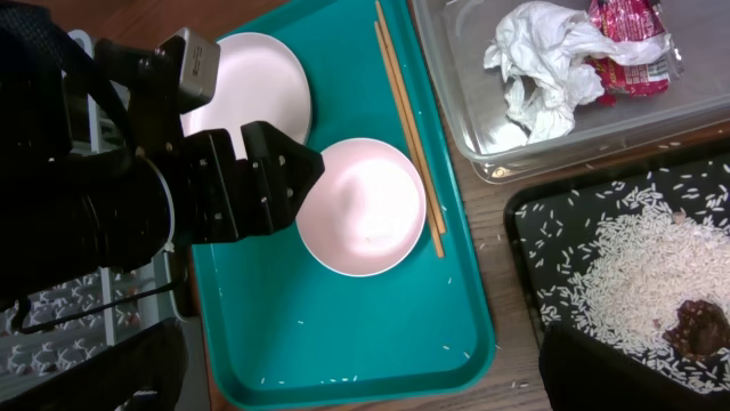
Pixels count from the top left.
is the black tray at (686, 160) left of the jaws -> No.
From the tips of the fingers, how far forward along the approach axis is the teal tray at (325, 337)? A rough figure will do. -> About 21 cm.
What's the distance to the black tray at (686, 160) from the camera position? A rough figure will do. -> About 28 cm.
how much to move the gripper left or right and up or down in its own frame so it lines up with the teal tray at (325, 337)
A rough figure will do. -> Left: 4 cm, down: 21 cm.
